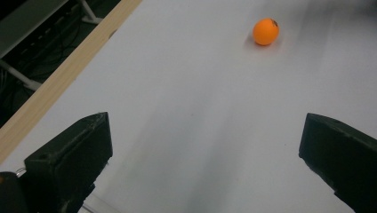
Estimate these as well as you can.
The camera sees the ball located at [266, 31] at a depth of 297 mm.
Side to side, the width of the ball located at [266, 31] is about 38 mm.
